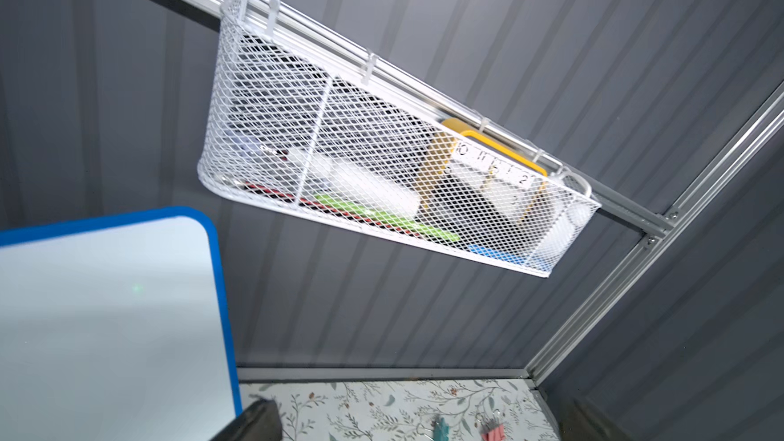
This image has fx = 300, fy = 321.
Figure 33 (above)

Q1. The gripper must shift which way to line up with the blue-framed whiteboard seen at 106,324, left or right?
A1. Looks like left.

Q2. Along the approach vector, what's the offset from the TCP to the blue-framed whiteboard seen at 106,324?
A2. Estimated 5.8 cm.

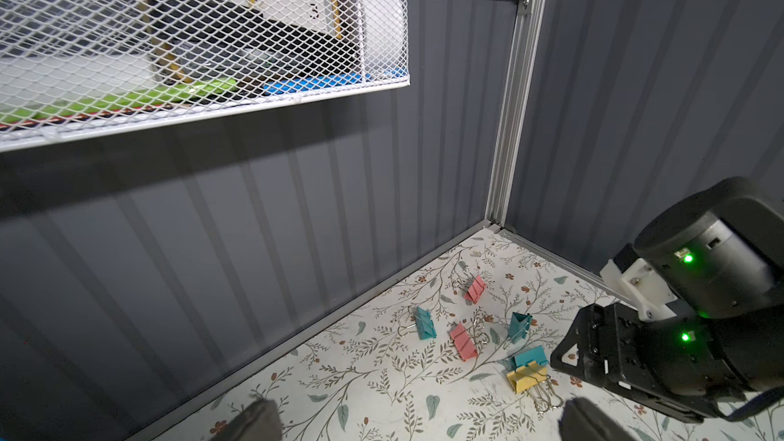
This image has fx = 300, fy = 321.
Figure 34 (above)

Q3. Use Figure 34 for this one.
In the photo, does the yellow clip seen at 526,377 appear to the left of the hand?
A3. Nope

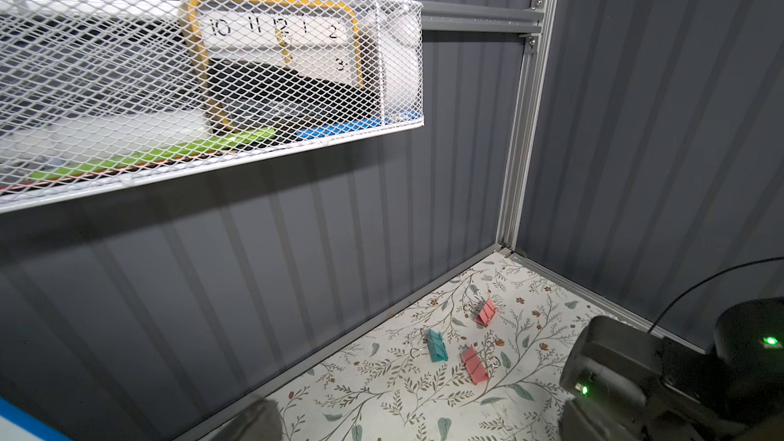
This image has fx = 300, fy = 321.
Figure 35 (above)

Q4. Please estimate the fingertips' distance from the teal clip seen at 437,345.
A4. Distance is 42.0 cm.

